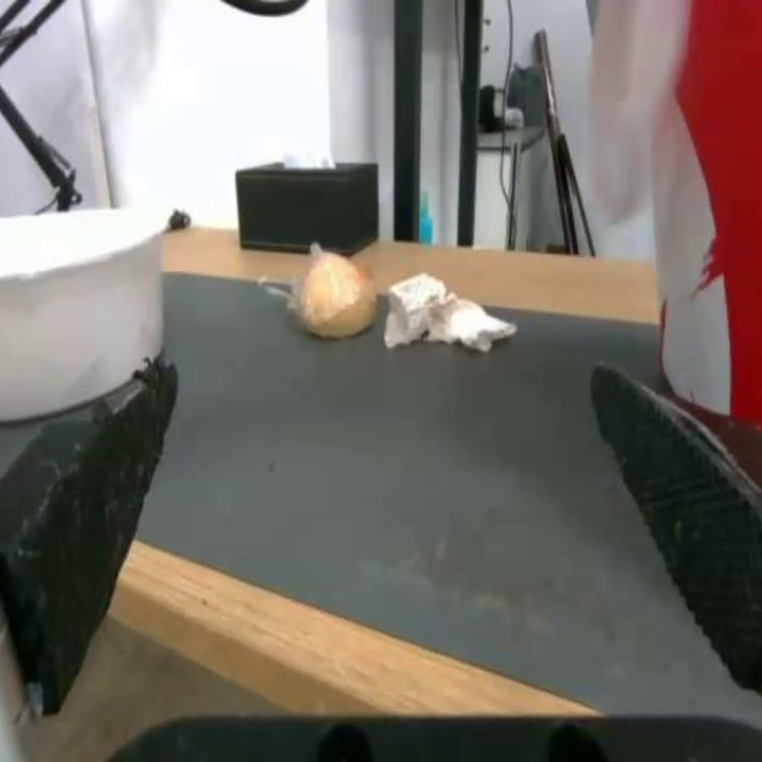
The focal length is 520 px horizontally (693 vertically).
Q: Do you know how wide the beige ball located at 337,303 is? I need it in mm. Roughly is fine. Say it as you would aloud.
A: Seventy-five millimetres.
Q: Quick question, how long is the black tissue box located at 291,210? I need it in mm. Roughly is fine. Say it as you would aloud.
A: Two hundred twenty-five millimetres.
